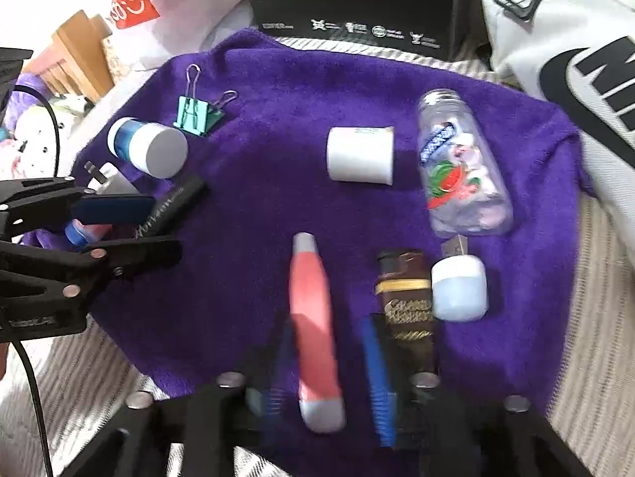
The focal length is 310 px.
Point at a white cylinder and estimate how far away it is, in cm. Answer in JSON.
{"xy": [361, 154], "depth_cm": 14.1}
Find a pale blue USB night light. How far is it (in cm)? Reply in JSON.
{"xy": [458, 289], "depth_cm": 10.8}
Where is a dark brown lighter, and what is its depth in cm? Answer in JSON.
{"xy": [406, 304], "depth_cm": 12.0}
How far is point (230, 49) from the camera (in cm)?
20.5
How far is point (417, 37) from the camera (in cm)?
20.7
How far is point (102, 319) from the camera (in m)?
0.141
